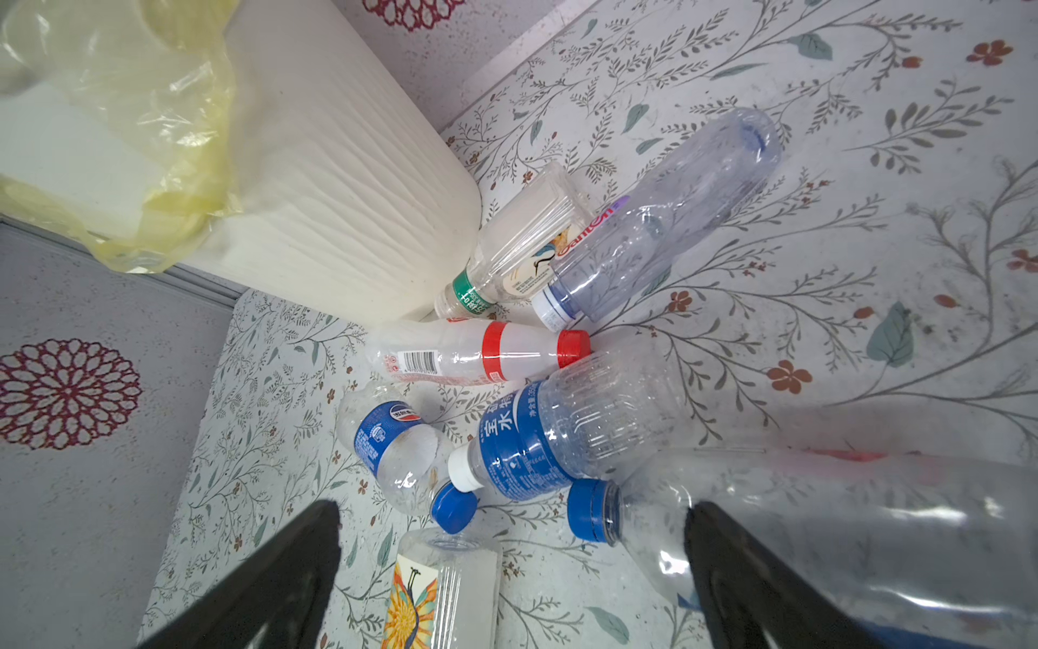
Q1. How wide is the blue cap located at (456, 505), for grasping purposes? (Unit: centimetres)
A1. 3.2 centimetres

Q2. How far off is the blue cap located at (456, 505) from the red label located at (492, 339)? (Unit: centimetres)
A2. 11.4 centimetres

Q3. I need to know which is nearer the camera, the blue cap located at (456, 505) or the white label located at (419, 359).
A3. the blue cap

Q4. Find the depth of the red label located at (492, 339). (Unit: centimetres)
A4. 27.8 centimetres

